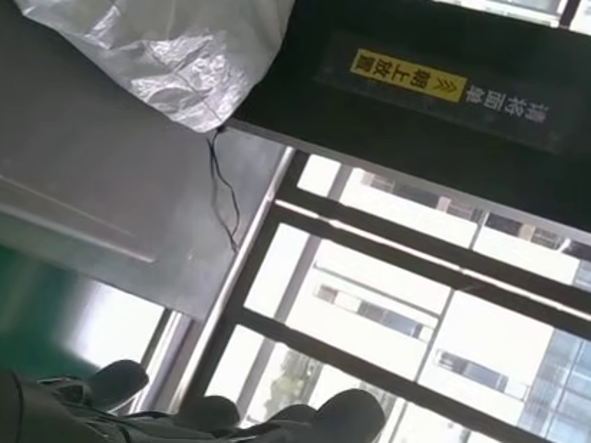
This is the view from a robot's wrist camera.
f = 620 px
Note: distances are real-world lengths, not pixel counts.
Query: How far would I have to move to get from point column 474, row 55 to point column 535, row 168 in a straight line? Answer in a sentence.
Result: I get 3.9 inches.
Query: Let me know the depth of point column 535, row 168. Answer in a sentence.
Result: It's roughly 18.3 inches from the lens.
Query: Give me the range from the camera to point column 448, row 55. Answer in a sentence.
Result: I'd estimate 19.6 inches.
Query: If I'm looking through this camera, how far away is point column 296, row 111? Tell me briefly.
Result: 20.3 inches, roughly.
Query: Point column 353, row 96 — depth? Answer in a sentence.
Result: It's about 19.9 inches away.
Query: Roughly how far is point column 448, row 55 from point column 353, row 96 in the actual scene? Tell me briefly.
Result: 3.0 inches or so.
